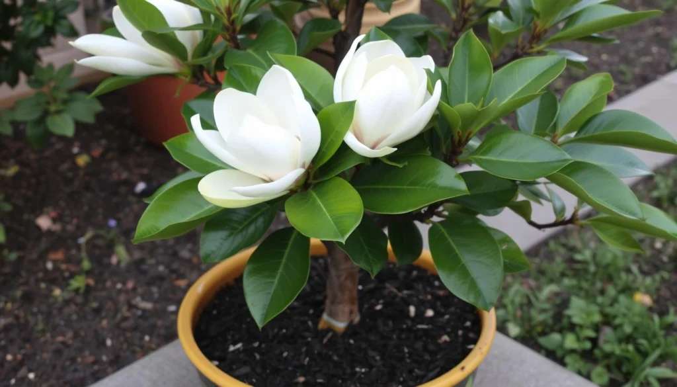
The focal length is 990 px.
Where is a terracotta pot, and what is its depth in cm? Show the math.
Pixel: (160, 106)
Edges: (142, 135), (177, 79)
Size in the image = √((177 − 142)² + (135 − 79)²) = 66 px
Real size ≈ 13.5 cm
Distance from the camera = focal length × real size ÷ size in the image = 990 × 13.5 ÷ 66 = 202.5 cm
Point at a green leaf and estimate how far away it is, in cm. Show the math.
Pixel: (406, 184)
Edges: (356, 188), (462, 178)
Size in the image = √((462 − 356)² + (188 − 178)²) = 106 px
Real size ≈ 8.9 cm
Distance from the camera = focal length × real size ÷ size in the image = 990 × 8.9 ÷ 106 = 83.1 cm
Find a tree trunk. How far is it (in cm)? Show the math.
Pixel: (340, 291)
Edges: (339, 333), (340, 248)
Size in the image = √((340 − 339)² + (333 − 248)²) = 85 px
Real size ≈ 9.6 cm
Distance from the camera = focal length × real size ÷ size in the image = 990 × 9.6 ÷ 85 = 111.8 cm
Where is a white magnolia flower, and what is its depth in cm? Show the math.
Pixel: (259, 141)
Edges: (221, 206), (296, 80)
Size in the image = √((296 − 221)² + (206 − 80)²) = 147 px
Real size ≈ 11.9 cm
Distance from the camera = focal length × real size ÷ size in the image = 990 × 11.9 ÷ 147 = 80.1 cm
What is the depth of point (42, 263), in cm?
171.8
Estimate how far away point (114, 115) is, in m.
2.25
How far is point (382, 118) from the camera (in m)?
0.80
